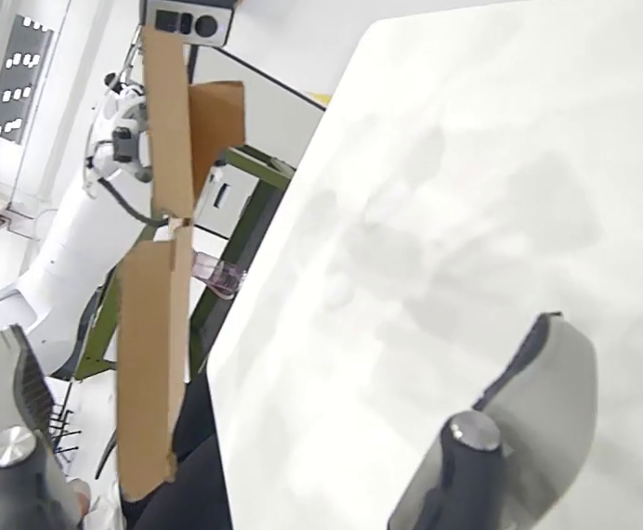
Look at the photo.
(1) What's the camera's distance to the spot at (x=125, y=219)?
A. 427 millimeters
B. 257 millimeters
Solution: A. 427 millimeters
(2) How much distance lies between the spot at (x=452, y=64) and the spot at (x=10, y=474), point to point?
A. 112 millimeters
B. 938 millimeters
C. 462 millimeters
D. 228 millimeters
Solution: C. 462 millimeters
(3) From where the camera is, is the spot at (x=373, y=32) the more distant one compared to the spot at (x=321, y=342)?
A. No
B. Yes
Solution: B. Yes
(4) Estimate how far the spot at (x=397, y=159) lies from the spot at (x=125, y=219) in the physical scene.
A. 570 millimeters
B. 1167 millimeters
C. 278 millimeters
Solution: C. 278 millimeters
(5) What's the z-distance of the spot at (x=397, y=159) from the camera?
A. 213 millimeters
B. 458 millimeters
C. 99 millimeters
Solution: B. 458 millimeters
